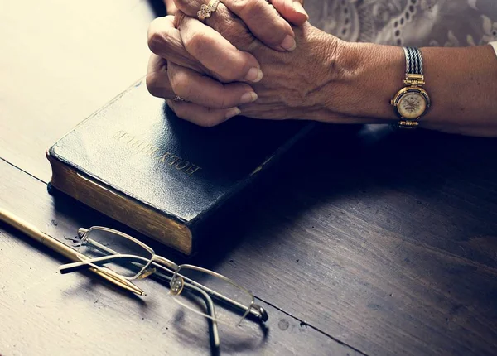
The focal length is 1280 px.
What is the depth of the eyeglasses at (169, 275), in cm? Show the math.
Endpoints: (69, 264), (266, 320)
Physical size ≈ 13.0 cm
Size in pixels = √((266 - 69)² + (320 - 264)²) = 205 px
Depth = focal length × physical size / size in pixels = 1280 × 13.0 / 205 = 81.2 cm
